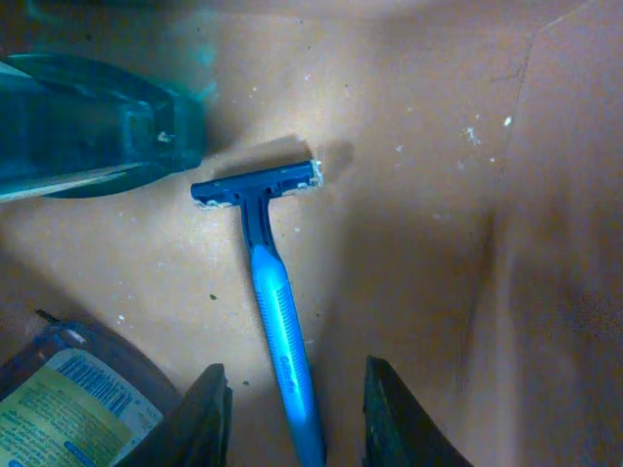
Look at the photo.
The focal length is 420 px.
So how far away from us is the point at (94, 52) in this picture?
About 13.9 centimetres from the camera.
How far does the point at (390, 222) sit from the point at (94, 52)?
Best guess: 11.8 centimetres.
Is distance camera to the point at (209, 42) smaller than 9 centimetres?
no
